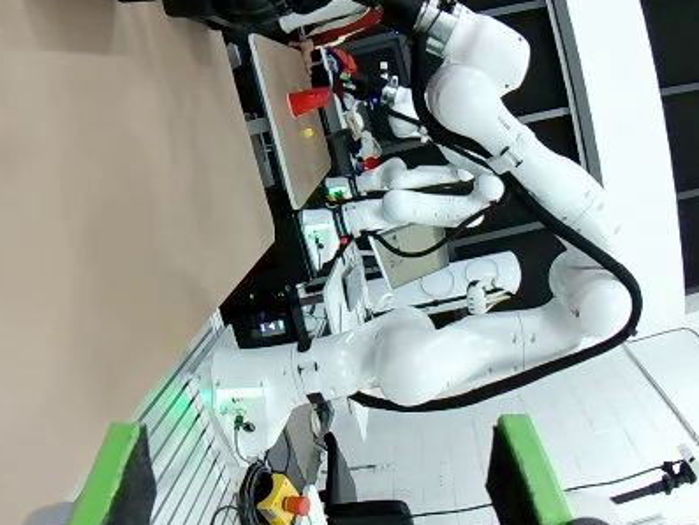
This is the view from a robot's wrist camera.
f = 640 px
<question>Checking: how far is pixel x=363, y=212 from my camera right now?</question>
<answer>Approximately 2.18 m.</answer>
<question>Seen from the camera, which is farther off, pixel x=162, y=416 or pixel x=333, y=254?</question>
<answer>Looks like pixel x=333, y=254.</answer>
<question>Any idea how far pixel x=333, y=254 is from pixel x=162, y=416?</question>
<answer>It's about 1.41 m.</answer>
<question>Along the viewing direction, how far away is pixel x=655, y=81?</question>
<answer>I'd say 4.05 m.</answer>
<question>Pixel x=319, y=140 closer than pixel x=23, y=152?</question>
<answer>no</answer>
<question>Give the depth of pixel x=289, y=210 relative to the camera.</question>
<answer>I'd say 2.01 m.</answer>
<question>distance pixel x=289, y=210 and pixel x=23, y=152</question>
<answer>About 1.56 m.</answer>
